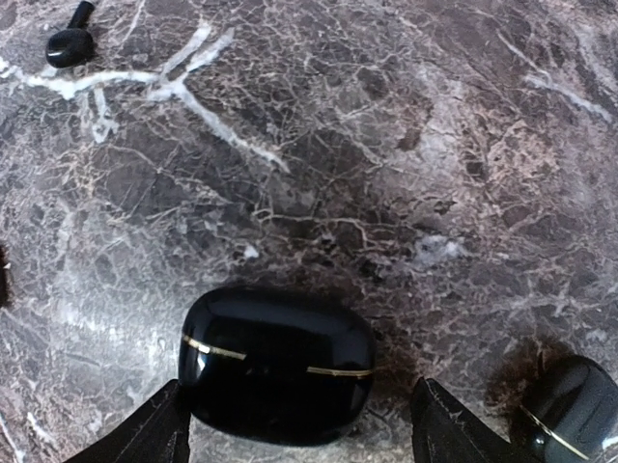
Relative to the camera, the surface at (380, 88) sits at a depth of 0.090 m.
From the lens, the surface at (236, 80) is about 0.092 m away.
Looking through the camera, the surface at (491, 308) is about 0.094 m away.
